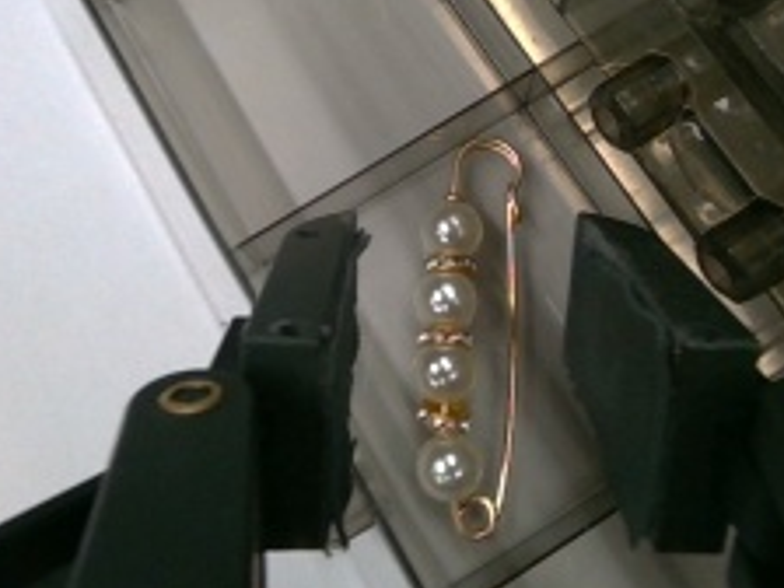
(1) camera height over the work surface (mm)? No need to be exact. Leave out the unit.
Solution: 151
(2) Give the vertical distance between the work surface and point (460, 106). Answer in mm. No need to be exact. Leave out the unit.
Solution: 0
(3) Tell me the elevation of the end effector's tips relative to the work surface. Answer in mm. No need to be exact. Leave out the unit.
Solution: 41
